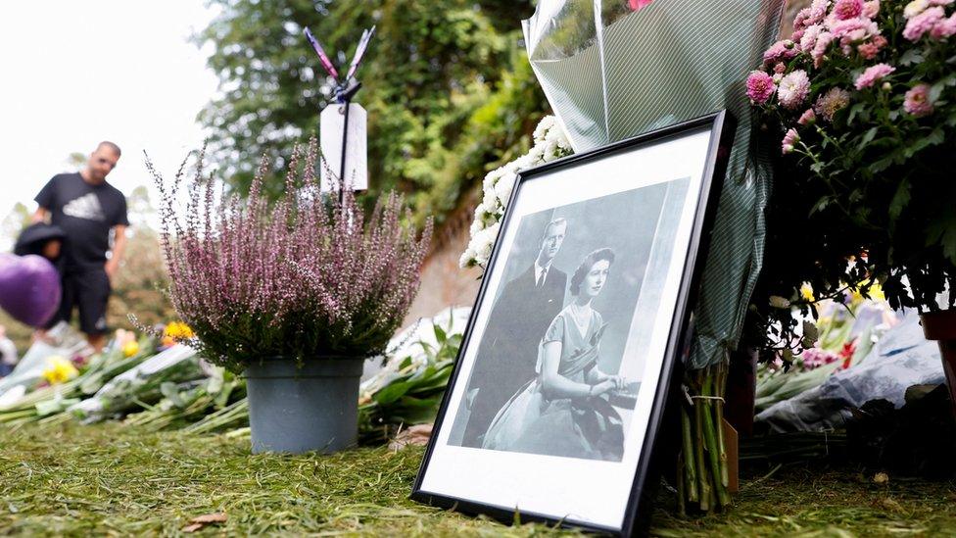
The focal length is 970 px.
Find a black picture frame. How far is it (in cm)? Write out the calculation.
Pixel: (672, 343)
Edge pixels: (522, 519), (710, 114)
Span in pixels = √((710 - 522)² + (519 - 114)²) = 447 px
Actual span ≈ 36.7 cm
Depth = focal length · actual span / span in pixels = 970 · 36.7 / 447 = 79.6 cm
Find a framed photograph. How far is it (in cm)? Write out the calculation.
Pixel: (580, 332)
Edge pixels: (501, 517), (671, 126)
Span in pixels = √((671 - 501)² + (517 - 126)²) = 426 px
Actual span ≈ 37.0 cm
Depth = focal length · actual span / span in pixels = 970 · 37.0 / 426 = 84.2 cm
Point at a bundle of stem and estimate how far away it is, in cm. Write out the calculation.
Pixel: (704, 442)
Edge pixels: (702, 511), (706, 367)
Span in pixels = √((706 - 702)² + (511 - 367)²) = 144 px
Actual span ≈ 12.5 cm
Depth = focal length · actual span / span in pixels = 970 · 12.5 / 144 = 84.2 cm
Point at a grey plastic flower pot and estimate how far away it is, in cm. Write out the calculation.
Pixel: (304, 405)
Edge pixels: (249, 410), (358, 399)
Span in pixels = √((358 - 249)² + (410 - 399)²) = 110 px
Actual span ≈ 13.3 cm
Depth = focal length · actual span / span in pixels = 970 · 13.3 / 110 = 117.3 cm
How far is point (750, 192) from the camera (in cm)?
87.8
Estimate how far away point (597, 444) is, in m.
0.779
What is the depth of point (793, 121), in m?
0.881
